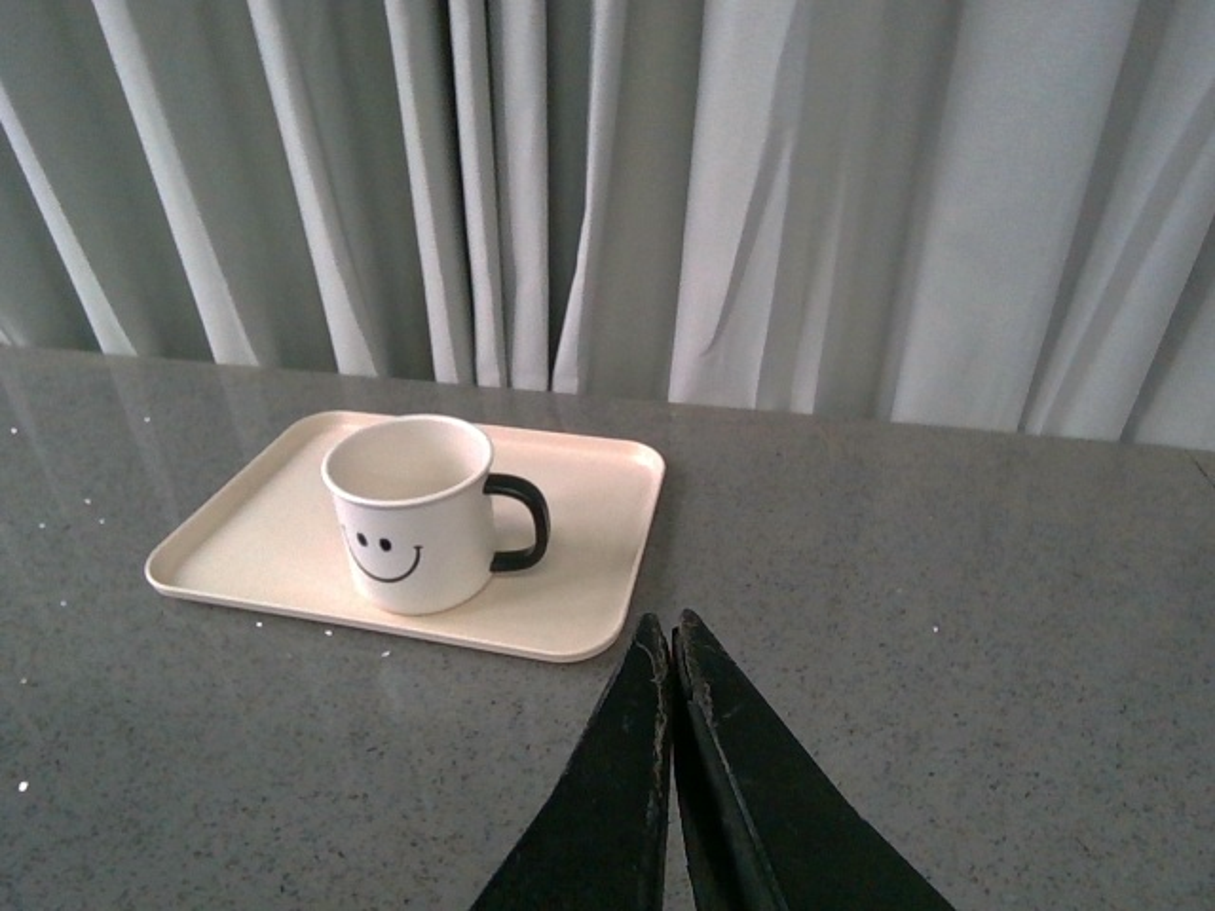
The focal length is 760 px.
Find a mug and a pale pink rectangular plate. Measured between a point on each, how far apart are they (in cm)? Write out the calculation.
Mug: pixel (431, 517), depth: about 39.8 cm
Pale pink rectangular plate: pixel (259, 549), depth: about 49.8 cm
Difference across the image: about 14.1 cm
Depth difference = 49.8 - 39.8 = 10.0 cm
Straight-line distance = sqrt(difference across the image^2 + depth difference^2) = sqrt(14.1^2 + 10.0^2) = 17.3 cm
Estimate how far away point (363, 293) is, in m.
0.683
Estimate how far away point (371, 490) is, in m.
0.467
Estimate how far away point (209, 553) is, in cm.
49.5
